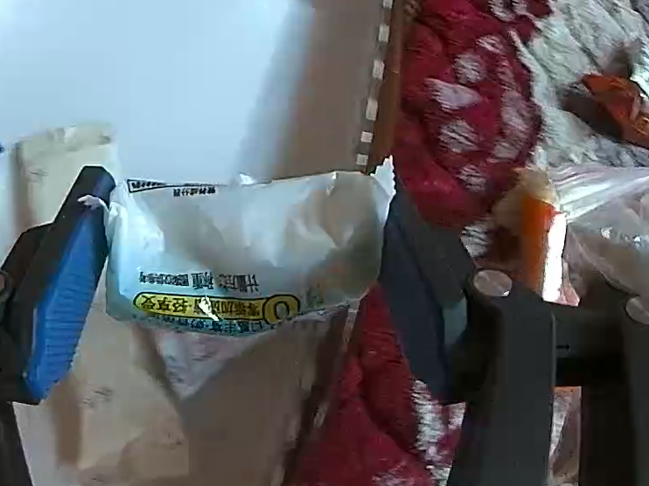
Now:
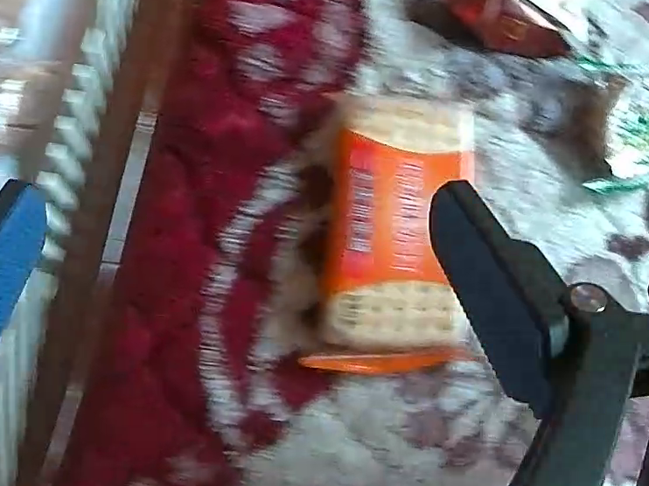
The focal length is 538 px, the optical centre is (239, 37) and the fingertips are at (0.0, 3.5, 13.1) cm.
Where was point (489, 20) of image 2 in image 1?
[632, 118]
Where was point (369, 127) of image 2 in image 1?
[552, 198]
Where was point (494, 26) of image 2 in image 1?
[632, 123]
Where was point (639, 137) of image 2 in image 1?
out of view
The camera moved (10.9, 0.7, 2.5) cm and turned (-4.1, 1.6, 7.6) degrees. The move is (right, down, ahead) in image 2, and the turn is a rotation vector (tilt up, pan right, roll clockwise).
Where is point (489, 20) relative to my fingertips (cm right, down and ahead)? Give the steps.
Same point in image 1: (632, 118)
Lens distortion: too large to triangulate
Depth ≈ 23.6 cm
Right of the camera ≈ 11.9 cm
Down from the camera ≈ -0.8 cm
Offset = (right, down, depth) − fingertips = (11.9, -0.8, 23.6) − (0.0, 3.5, 13.1) = (11.9, -4.3, 10.5) cm
Between the fingers? no
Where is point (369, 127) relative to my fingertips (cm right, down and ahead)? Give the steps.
Same point in image 1: (552, 198)
Lens distortion: too large to triangulate
Depth ≈ 21.6 cm
Right of the camera ≈ 5.4 cm
Down from the camera ≈ 3.7 cm
Offset = (right, down, depth) − fingertips = (5.4, 3.7, 21.6) − (0.0, 3.5, 13.1) = (5.4, 0.2, 8.5) cm
Between the fingers? no
